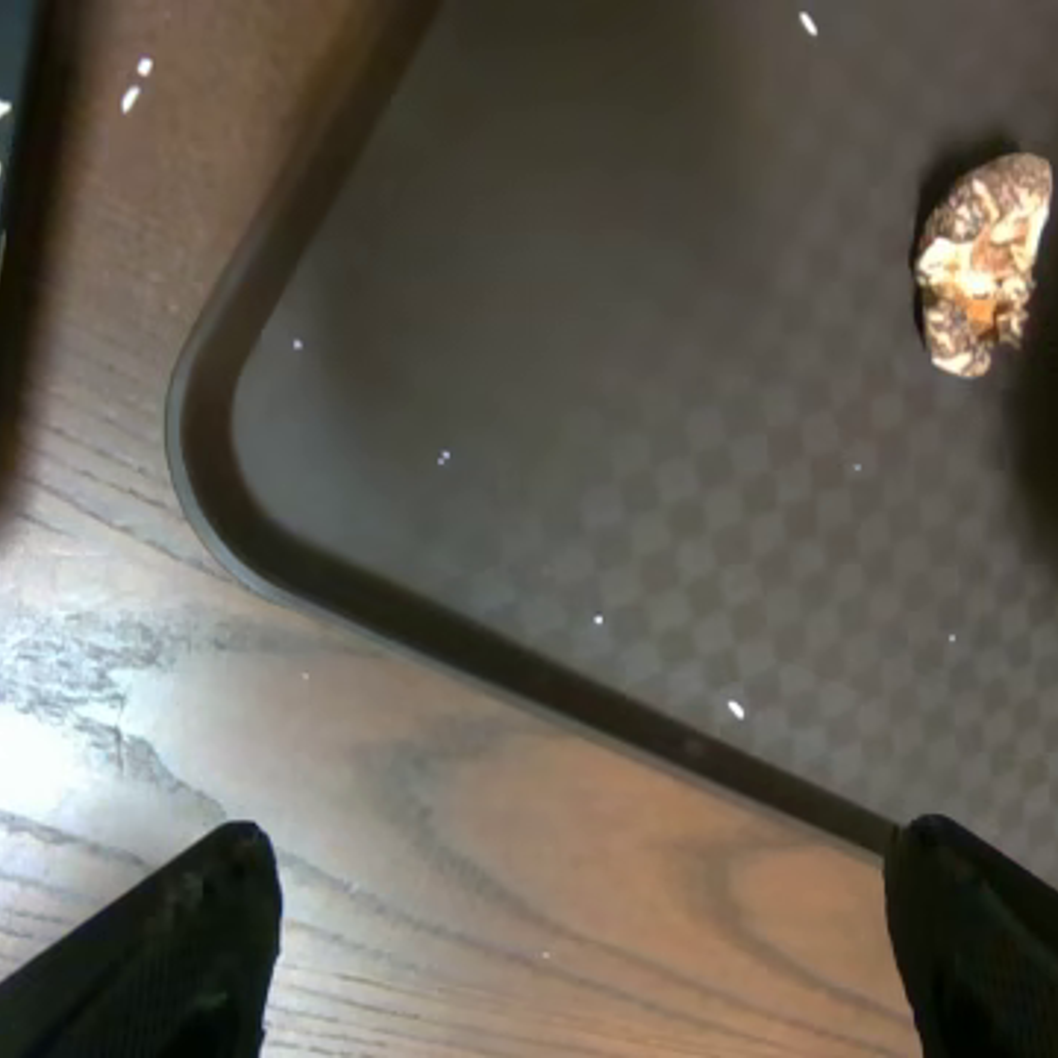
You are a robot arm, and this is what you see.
<question>With the gripper camera view in mind, would the small brownish food scrap at (x=980, y=239) be narrower than 1 centimetre? Answer yes or no.</question>
<answer>no</answer>
<question>Please say which way the small brownish food scrap at (x=980, y=239) must be moved horizontally for it to be centred in this photo.</question>
<answer>left</answer>
